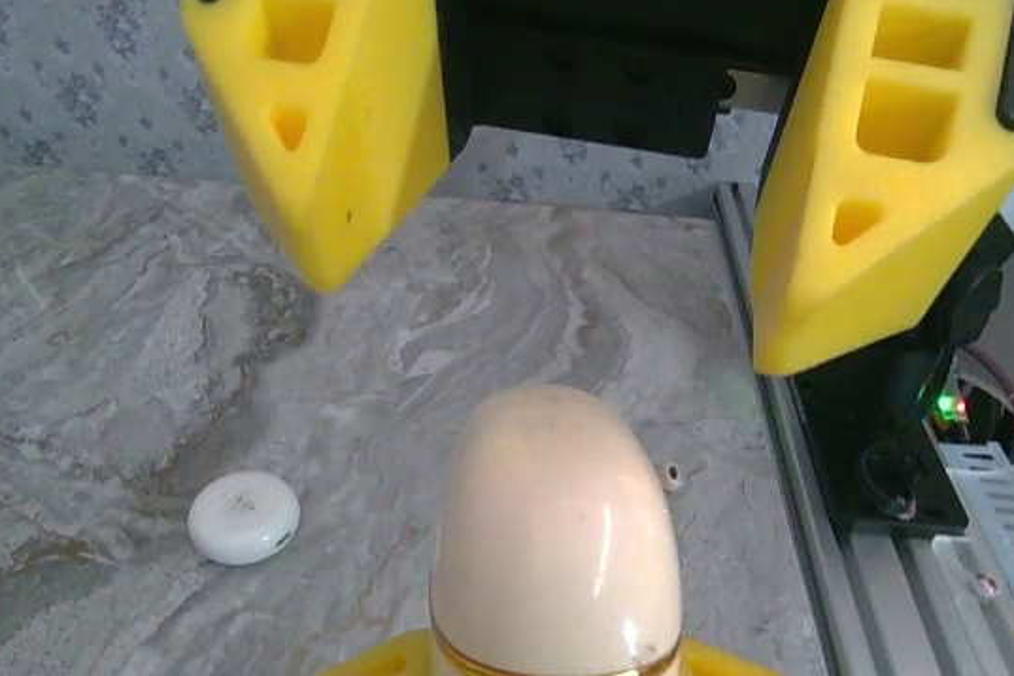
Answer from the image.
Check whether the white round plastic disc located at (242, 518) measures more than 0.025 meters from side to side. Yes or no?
yes
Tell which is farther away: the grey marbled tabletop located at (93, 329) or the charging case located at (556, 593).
the grey marbled tabletop
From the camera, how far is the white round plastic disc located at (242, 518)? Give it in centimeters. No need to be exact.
34 centimeters
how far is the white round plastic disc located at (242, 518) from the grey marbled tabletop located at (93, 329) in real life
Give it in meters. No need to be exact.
0.22 meters
